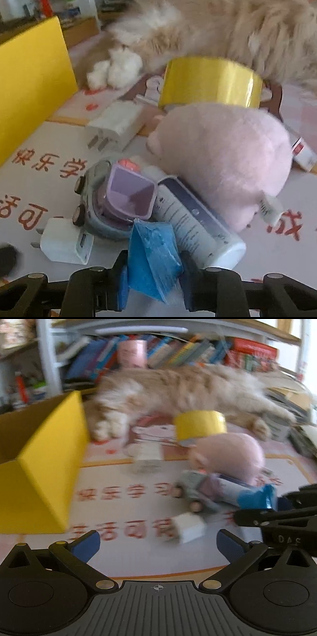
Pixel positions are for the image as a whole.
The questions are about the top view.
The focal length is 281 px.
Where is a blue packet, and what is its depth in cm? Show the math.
Pixel: (155, 260)
Opposite edges: (149, 296), (158, 222)
Span in pixels = sqrt((158 - 149)^2 + (296 - 222)^2) = 75 px
Actual span: about 3.1 cm
Distance from the camera = focal length * actual span / span in pixels = 281 * 3.1 / 75 = 11.6 cm
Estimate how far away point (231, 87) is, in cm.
20.0
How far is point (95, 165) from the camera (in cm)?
19.2
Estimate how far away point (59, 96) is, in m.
0.345
